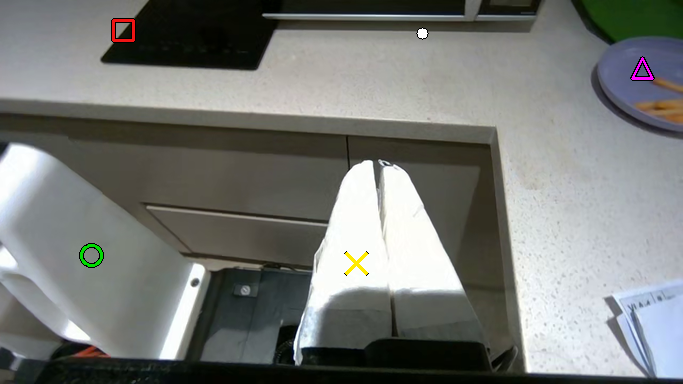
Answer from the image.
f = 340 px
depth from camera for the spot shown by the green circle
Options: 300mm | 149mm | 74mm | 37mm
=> 300mm
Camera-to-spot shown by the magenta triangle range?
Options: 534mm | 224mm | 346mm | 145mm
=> 534mm
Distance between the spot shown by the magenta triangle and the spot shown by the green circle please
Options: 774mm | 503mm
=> 774mm
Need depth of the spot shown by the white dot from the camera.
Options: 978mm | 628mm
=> 628mm
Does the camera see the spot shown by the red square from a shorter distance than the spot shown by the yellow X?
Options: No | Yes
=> No
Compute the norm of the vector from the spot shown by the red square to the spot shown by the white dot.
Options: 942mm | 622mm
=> 622mm
